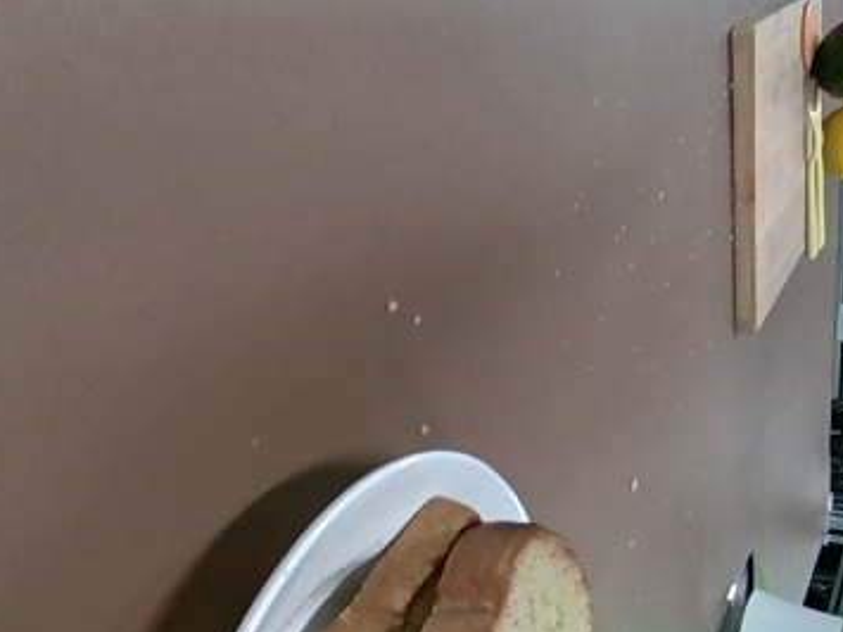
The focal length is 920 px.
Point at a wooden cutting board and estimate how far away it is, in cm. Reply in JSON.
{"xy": [768, 46], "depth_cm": 72.7}
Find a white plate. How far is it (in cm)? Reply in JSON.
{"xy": [366, 500], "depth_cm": 24.6}
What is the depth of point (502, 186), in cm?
37.4
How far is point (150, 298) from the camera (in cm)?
21.9
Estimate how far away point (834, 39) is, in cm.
87.1
